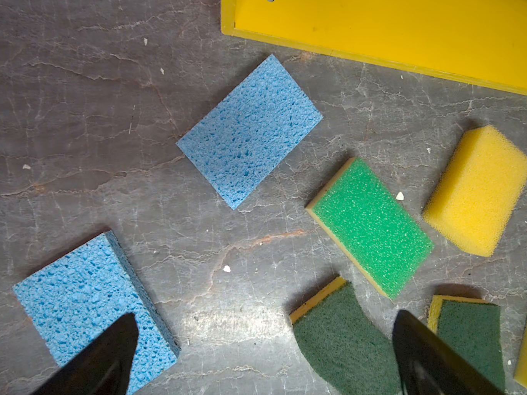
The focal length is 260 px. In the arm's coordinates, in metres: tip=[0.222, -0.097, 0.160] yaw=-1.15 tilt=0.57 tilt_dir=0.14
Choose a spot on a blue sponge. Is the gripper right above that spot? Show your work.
Blue sponge: pixel (248, 133)
Going straight down, the gripper lands at: (237, 248)
Offset right in the image ≈ 0.008 m
Offset up in the image ≈ 0.099 m
Image right, in the arm's axes = (cos(yaw), sin(yaw)) = (cos(-1.15), sin(-1.15)) = (0.408, -0.913)
Image up, in the arm's axes = (-sin(yaw), cos(yaw)) = (0.913, 0.408)
Move = offset right × image right + offset up × image up = 0.008 × (0.408, -0.913) + 0.099 × (0.913, 0.408) = (0.094, 0.033) m
New position = tip + move = (0.222, -0.097) + (0.094, 0.033) = (0.316, -0.064) m
Length of the move = √(0.094² + 0.033²) = 0.100 m
Lined up (within 0.02 m)? 0.100 ≥ 0.02, so no
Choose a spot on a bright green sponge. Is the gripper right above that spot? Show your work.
Bright green sponge: pixel (356, 210)
Going straight down, the gripper lands at: (237, 248)
Offset right in the image ≈ 0.110 m
Offset up in the image ≈ 0.033 m
Image right, in the arm's axes = (cos(yaw), sin(yaw)) = (cos(-1.15), sin(-1.15)) = (0.408, -0.913)
Image up, in the arm's axes = (-sin(yaw), cos(yaw)) = (0.913, 0.408)
Move = offset right × image right + offset up × image up = 0.110 × (0.408, -0.913) + 0.033 × (0.913, 0.408) = (0.075, -0.087) m
New position = tip + move = (0.222, -0.097) + (0.075, -0.087) = (0.297, -0.184) m
Length of the move = √(0.075² + (-0.087)²) = 0.115 m
Lined up (within 0.02 m)? 0.115 ≥ 0.02, so no
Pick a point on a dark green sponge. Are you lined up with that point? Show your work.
Dark green sponge: pixel (346, 349)
Going straight down, the gripper lands at: (237, 248)
Offset right in the image ≈ 0.096 m
Offset up in the image ≈ -0.082 m
Image right, in the arm's axes = (cos(yaw), sin(yaw)) = (cos(-1.15), sin(-1.15)) = (0.408, -0.913)
Image up, in the arm's axes = (-sin(yaw), cos(yaw)) = (0.913, 0.408)
Move = offset right × image right + offset up × image up = 0.096 × (0.408, -0.913) + (-0.082) × (0.913, 0.408) = (-0.036, -0.121) m
New position = tip + move = (0.222, -0.097) + (-0.036, -0.121) = (0.186, -0.218) m
Length of the move = √((-0.036)² + (-0.121)²) = 0.126 m
Lined up (within 0.02 m)? 0.126 ≥ 0.02, so no
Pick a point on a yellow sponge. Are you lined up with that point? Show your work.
Yellow sponge: pixel (469, 208)
Going straight down, the gripper lands at: (237, 248)
Offset right in the image ≈ 0.227 m
Offset up in the image ≈ 0.034 m
Image right, in the arm's axes = (cos(yaw), sin(yaw)) = (cos(-1.15), sin(-1.15)) = (0.408, -0.913)
Image up, in the arm's axes = (-sin(yaw), cos(yaw)) = (0.913, 0.408)
Move = offset right × image right + offset up × image up = 0.227 × (0.408, -0.913) + 0.034 × (0.913, 0.408) = (0.124, -0.193) m
New position = tip + move = (0.222, -0.097) + (0.124, -0.193) = (0.346, -0.290) m
Length of the move = √(0.124² + (-0.193)²) = 0.229 m
Lined up (within 0.02 m)? 0.229 ≥ 0.02, so no
